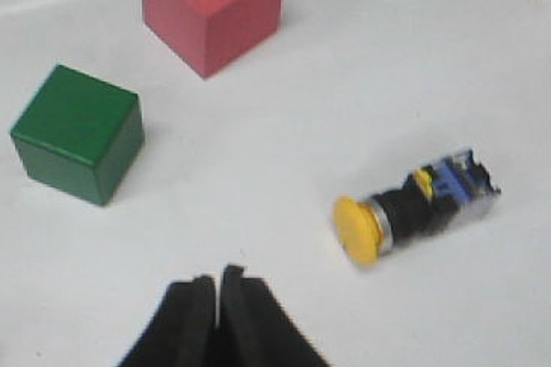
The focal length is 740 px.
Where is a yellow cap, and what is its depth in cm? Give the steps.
Pixel: (358, 228)
Endpoints: (344, 197), (373, 262)
Apparent span = sqrt((373 - 344)^2 + (262 - 197)^2) = 71 px
Physical span ≈ 3.5 cm
Depth = focal length * physical span / apparent span = 740 * 3.5 / 71 = 36.5 cm
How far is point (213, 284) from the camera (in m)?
0.12
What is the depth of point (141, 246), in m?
0.39
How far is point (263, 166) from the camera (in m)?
0.41
